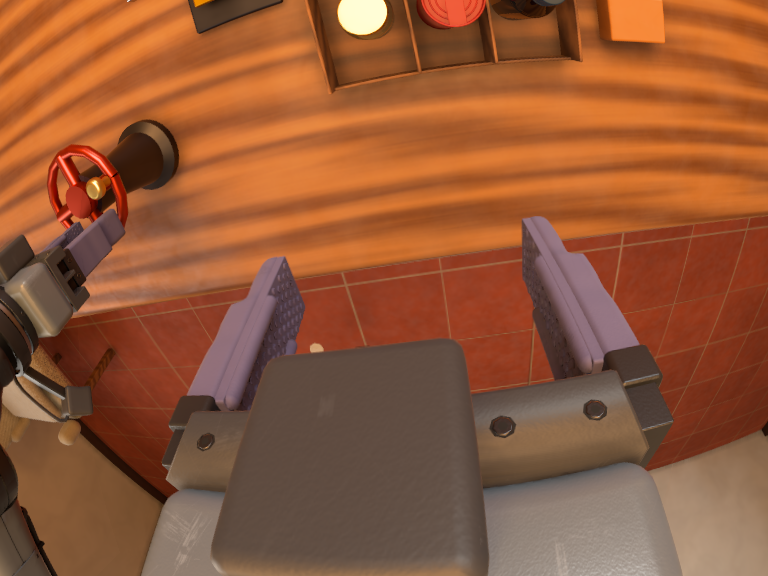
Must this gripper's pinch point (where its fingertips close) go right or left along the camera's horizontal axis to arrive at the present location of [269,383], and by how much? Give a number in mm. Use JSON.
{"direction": "left", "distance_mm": 26}

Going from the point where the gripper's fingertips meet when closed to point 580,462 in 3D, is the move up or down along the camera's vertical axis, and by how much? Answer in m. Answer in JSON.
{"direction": "down", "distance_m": 0.038}

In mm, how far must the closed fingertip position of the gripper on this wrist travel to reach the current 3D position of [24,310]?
264

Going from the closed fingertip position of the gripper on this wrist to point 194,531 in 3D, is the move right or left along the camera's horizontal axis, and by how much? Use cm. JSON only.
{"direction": "left", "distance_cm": 4.3}

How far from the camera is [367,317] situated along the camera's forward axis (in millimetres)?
1566

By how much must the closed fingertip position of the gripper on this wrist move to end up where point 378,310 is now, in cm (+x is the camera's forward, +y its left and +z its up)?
(138.4, 3.1, -9.8)

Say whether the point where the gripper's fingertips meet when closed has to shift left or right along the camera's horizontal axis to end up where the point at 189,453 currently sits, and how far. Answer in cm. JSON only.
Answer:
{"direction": "left", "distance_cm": 5.1}

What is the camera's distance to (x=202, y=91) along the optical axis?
364 millimetres

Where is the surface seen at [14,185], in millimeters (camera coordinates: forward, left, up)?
(422, 607, 168)

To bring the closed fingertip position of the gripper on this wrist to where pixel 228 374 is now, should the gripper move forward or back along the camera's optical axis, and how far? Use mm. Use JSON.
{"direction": "back", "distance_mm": 52}

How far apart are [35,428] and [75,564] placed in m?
1.171

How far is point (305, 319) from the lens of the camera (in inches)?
62.49

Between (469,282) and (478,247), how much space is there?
0.991 m

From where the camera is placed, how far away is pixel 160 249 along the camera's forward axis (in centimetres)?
49.1

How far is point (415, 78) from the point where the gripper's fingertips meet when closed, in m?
0.285

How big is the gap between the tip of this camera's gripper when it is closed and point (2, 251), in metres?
0.286

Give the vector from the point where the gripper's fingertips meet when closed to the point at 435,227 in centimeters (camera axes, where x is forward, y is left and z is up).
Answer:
(30.1, -5.2, 6.3)

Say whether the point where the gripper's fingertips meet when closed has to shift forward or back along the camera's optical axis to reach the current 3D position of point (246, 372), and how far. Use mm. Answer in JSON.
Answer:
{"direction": "back", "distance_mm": 50}

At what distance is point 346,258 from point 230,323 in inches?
14.53

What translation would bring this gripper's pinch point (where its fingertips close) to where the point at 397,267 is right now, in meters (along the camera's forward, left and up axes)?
(1.259, -0.040, 0.065)
